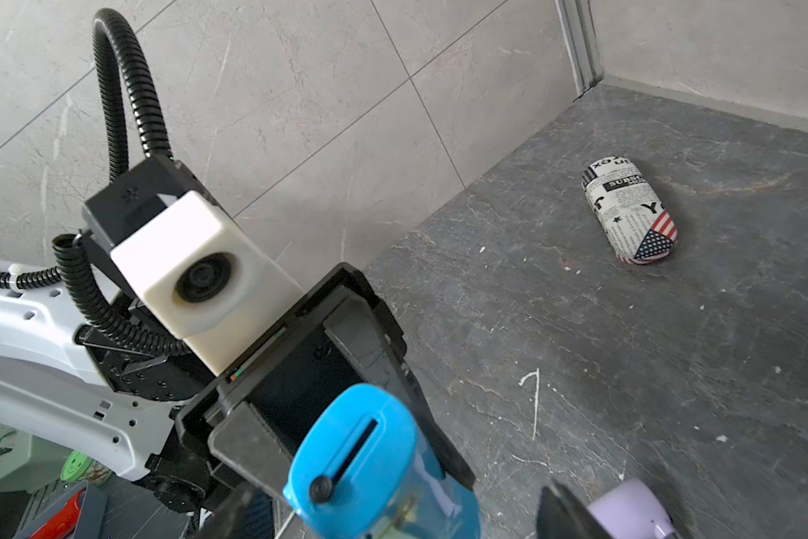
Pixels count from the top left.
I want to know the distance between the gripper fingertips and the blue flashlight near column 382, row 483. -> The gap is 0.8 cm.
